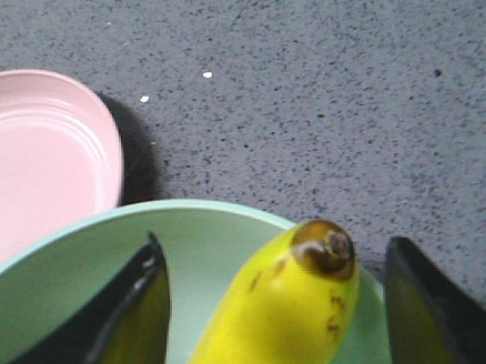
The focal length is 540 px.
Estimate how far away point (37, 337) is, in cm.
20.6
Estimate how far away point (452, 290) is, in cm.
9.2
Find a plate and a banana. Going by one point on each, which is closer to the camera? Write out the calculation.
Plate: at (14, 153), depth ≈ 34.2 cm
Banana: at (281, 320), depth ≈ 14.4 cm
Comparison: 14.4 < 34.2
Closer to the camera: banana
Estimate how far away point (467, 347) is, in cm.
7.5
